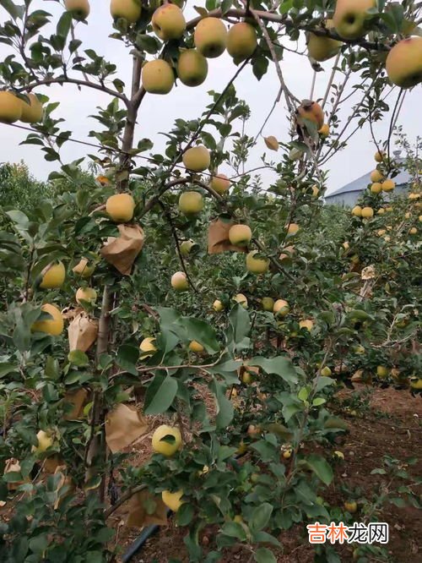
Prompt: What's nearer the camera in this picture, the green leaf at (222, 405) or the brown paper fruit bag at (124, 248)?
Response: the green leaf

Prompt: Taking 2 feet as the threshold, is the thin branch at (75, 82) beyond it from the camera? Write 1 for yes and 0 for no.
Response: 1

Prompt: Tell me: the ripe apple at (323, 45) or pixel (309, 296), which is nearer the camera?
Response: the ripe apple at (323, 45)

